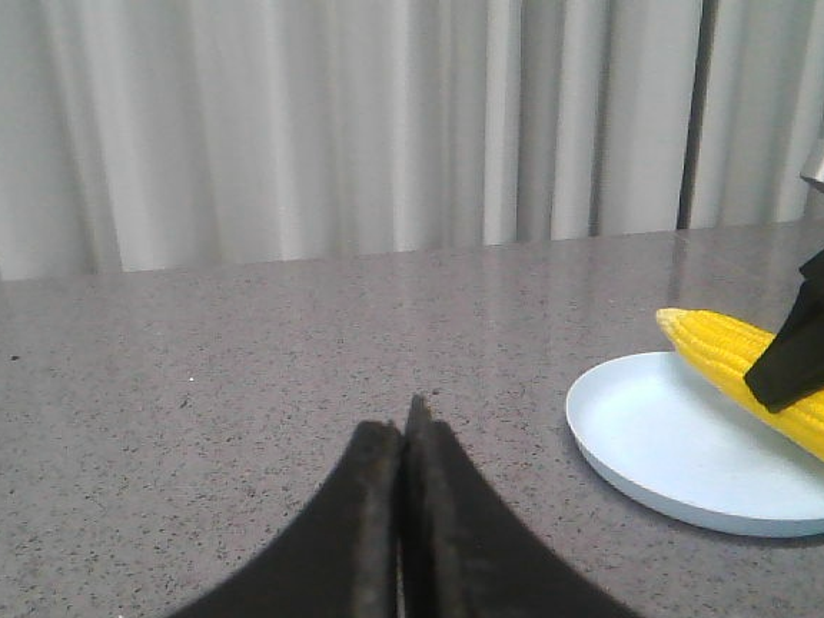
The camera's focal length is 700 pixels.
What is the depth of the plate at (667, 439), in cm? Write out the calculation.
True span ≈ 16.5 cm
Edges: (581, 377), (813, 534)
Span in pixels = √((813 - 581)² + (534 - 377)²) = 280 px
Depth = focal length × true span / span in pixels = 700 × 16.5 / 280 = 41.2 cm
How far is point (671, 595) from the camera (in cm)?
32.8
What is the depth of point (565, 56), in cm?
77.8
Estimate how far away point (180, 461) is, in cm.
44.2
